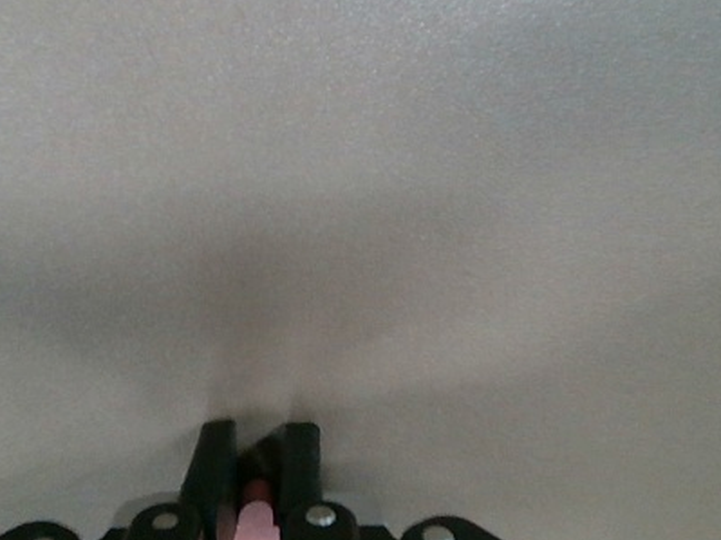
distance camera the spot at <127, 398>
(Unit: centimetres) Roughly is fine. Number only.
15
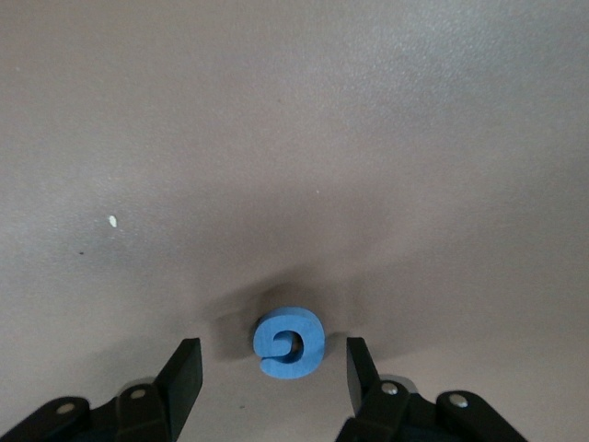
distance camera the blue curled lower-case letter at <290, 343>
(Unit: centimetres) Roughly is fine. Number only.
16
